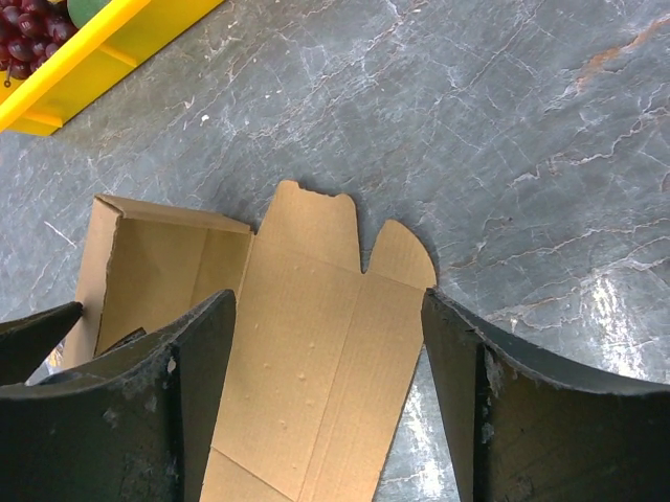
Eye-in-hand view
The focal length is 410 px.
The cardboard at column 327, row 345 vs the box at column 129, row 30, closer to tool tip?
the cardboard

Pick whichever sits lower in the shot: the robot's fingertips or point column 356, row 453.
point column 356, row 453

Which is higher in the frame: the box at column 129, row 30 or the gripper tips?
the box at column 129, row 30

